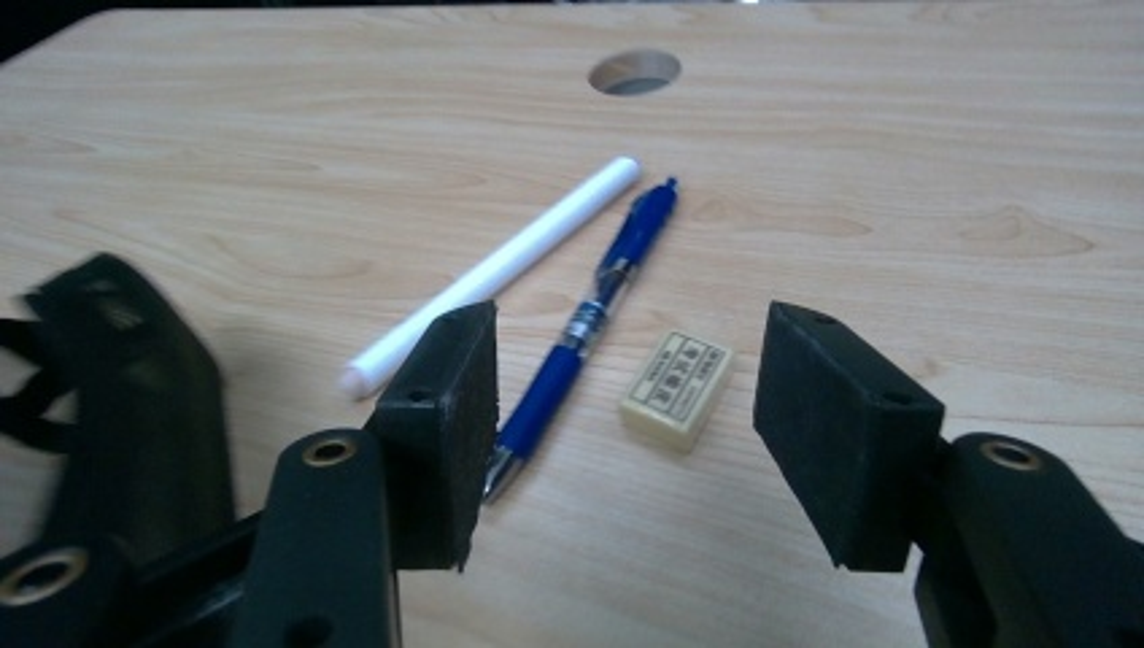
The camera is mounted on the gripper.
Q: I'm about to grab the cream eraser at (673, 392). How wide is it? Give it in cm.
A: It's about 2.2 centimeters across.
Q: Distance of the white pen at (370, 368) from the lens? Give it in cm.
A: Approximately 19.5 centimeters.
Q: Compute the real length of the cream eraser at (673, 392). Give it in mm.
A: around 32 millimeters
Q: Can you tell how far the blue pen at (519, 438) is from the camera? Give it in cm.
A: Depth: 17.1 centimeters.
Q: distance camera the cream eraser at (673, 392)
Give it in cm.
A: About 16.8 centimeters.
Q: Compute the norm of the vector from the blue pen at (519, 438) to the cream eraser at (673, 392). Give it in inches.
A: About 1.8 inches, straight-line.
